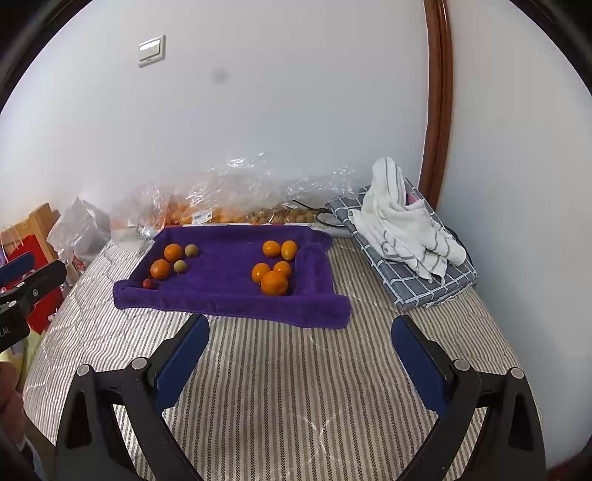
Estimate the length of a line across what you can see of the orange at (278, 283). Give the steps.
True size ≈ 4.1 cm
Opposite edges: (261, 283), (288, 283)
Size in pixels = 288 − 261 = 27 px
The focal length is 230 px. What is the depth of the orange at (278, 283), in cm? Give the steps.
Depth = focal length × true size / size in pixels = 230 × 4.1 / 27 = 34.9 cm
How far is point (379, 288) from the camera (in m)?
0.376
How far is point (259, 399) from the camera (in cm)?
22.1
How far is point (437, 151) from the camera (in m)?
0.528
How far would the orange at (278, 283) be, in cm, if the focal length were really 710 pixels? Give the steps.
Depth = focal length × true size / size in pixels = 710 × 4.1 / 27 = 107.8 cm
